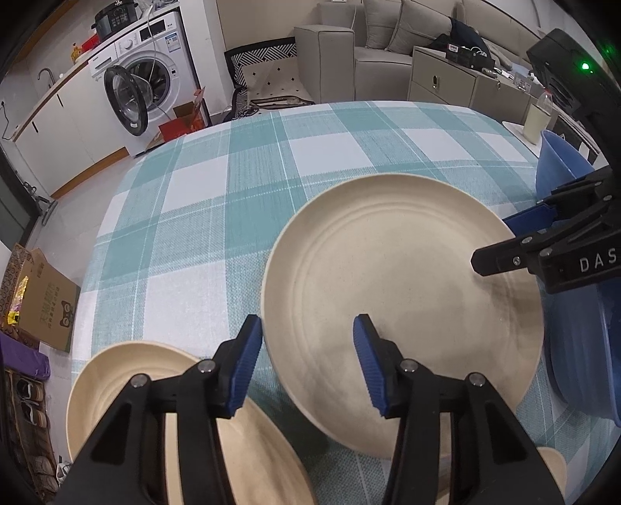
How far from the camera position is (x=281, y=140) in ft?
0.857

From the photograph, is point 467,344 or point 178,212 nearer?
point 467,344

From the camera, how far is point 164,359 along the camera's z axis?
4.55 inches

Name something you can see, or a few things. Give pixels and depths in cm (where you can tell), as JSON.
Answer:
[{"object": "milky-white bottle", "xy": [538, 116]}, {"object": "blue bowl", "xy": [582, 349]}, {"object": "tabletop", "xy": [217, 217], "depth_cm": 20.1}, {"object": "large cream plate", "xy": [403, 310], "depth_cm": 14.6}, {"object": "grey sofa", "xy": [387, 34]}, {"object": "washing machine", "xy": [144, 73]}]

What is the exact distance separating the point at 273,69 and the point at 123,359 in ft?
6.580

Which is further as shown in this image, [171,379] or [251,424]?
[251,424]

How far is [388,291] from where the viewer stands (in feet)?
0.504

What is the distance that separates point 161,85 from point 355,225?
1.480 meters

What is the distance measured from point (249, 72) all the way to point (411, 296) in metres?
1.973

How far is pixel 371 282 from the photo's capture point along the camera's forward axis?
0.157 meters

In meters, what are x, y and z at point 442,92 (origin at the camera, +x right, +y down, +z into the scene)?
(0.526, -0.651, 0.656)

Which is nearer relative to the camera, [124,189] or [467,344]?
[467,344]

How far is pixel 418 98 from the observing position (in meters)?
0.826

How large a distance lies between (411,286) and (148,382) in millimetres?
160

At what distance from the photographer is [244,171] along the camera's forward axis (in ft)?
0.767

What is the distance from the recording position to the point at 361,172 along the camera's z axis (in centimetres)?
21.9

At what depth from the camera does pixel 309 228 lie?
165 mm

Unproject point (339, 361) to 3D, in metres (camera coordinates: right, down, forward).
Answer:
(0.019, 0.062, 0.133)
